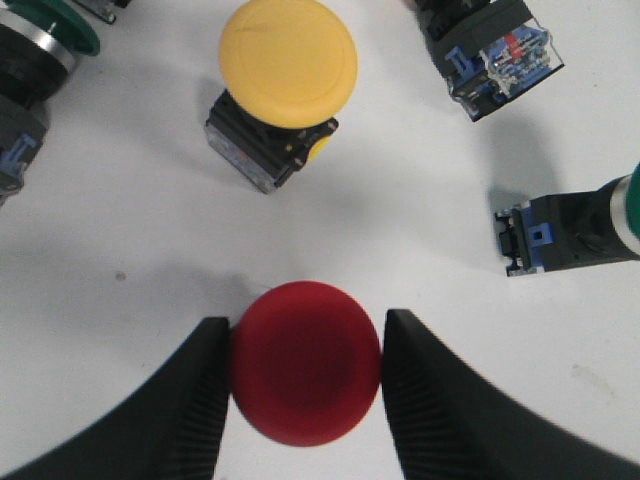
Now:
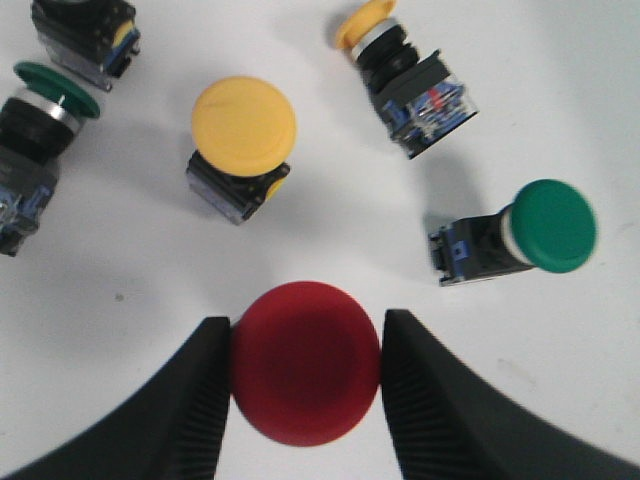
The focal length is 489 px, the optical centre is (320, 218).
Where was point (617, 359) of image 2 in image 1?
out of view
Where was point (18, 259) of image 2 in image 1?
[0, 224]
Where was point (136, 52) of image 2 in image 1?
out of view
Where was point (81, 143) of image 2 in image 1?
[76, 85]
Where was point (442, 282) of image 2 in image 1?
[509, 271]
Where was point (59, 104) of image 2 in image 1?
[49, 32]
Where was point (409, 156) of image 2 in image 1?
[473, 118]
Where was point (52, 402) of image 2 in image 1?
[37, 401]
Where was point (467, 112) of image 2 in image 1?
[551, 65]
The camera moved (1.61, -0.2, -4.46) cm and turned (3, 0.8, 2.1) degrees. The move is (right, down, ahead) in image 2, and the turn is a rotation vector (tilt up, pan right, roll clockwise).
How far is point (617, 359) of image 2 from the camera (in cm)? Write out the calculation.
Match in image 1: out of view, so can't triangulate
Estimated depth: about 27.9 cm
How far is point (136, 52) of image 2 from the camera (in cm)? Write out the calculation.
Match in image 1: out of view, so can't triangulate
Estimated depth: about 25.2 cm
